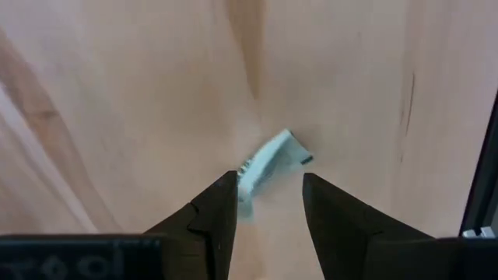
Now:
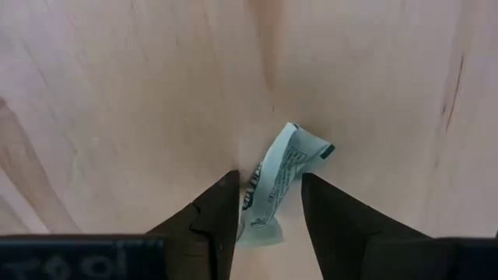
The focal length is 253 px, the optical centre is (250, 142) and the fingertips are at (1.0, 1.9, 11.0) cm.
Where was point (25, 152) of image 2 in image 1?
[69, 149]
